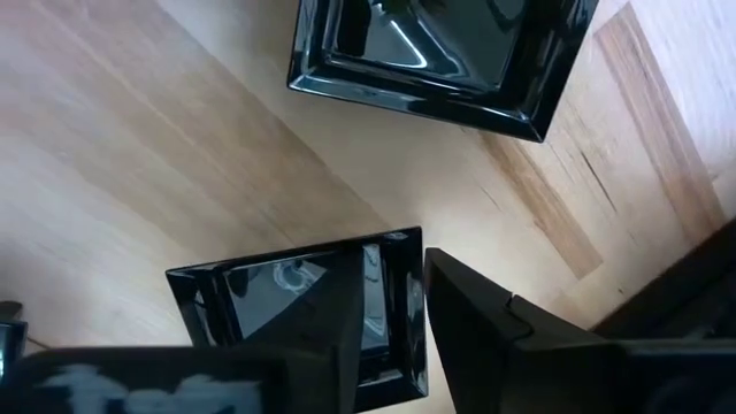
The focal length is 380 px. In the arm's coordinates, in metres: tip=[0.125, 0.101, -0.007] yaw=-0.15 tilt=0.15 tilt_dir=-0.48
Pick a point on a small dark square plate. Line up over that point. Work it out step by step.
Small dark square plate: pixel (234, 293)
Where the gripper would land: (399, 261)
Error right in the picture ≈ -0.048 m
Error up in the picture ≈ -0.005 m
Picture right, in the arm's axes = (cos(yaw), sin(yaw)) = (cos(-0.15), sin(-0.15)) = (0.989, -0.149)
Picture up, in the arm's axes = (-sin(yaw), cos(yaw)) = (0.149, 0.989)
Move = error right × picture right + error up × picture up = -0.048 × (0.989, -0.149) + (-0.005) × (0.149, 0.989) = (-0.048, 0.002) m
Target = tip + move = (0.125, 0.101) + (-0.048, 0.002) = (0.077, 0.103) m
Distance to move = √((-0.048)² + 0.002²) = 0.048 m
Lined up before the move (within 0.02 m)? 0.048 ≥ 0.02, so no
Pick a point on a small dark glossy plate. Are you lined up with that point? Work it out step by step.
Small dark glossy plate: pixel (455, 61)
Where the gripper would land: (399, 261)
Error right in the picture ≈ 0.014 m
Error up in the picture ≈ 0.057 m
Picture right, in the arm's axes = (cos(yaw), sin(yaw)) = (cos(-0.15), sin(-0.15)) = (0.989, -0.149)
Picture up, in the arm's axes = (-sin(yaw), cos(yaw)) = (0.149, 0.989)
Move = error right × picture right + error up × picture up = 0.014 × (0.989, -0.149) + 0.057 × (0.149, 0.989) = (0.022, 0.054) m
Target = tip + move = (0.125, 0.101) + (0.022, 0.054) = (0.147, 0.155) m
Distance to move = √(0.022² + 0.054²) = 0.058 m
Lined up (within 0.02 m)? 0.058 ≥ 0.02, so no
